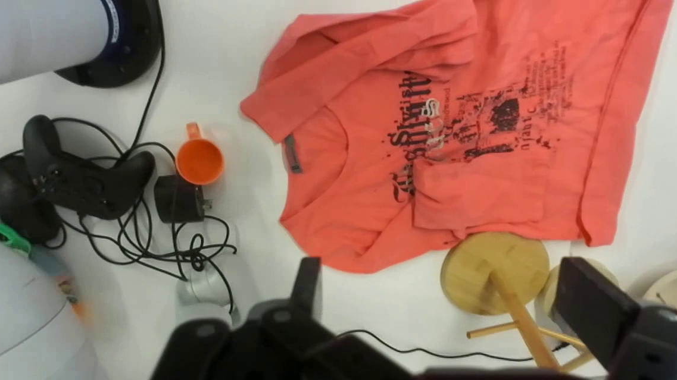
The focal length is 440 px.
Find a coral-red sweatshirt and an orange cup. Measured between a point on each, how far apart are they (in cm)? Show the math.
Coral-red sweatshirt: pixel (381, 184), depth ≈ 60.2 cm
Orange cup: pixel (199, 160), depth ≈ 55.5 cm
Gap in the image plane ≈ 23.5 cm
Depth gap = 60.2 − 55.5 = 4.7 cm
Distance = √(gap in the image plane² + depth gap²) = √(23.5² + 4.7²) = 24.0 cm
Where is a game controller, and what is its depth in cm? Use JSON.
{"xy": [83, 175], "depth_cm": 53.8}
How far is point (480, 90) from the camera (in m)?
0.548
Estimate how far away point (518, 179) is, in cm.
60.3
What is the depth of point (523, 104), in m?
0.559
